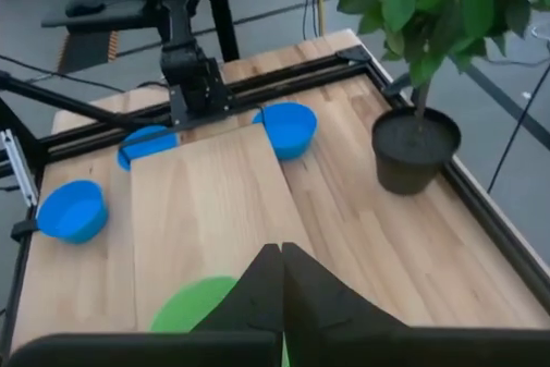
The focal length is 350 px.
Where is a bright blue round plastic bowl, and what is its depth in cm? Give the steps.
Pixel: (71, 218)
Edges: (64, 241), (84, 180)
Size in pixels = sqrt((84 - 64)^2 + (241 - 180)^2) = 64 px
Real size: about 11.7 cm
Distance from the camera = focal length * real size / size in pixels = 350 * 11.7 / 64 = 64.0 cm
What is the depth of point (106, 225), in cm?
62.8
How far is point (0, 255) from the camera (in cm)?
169.0
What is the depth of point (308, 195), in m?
0.593
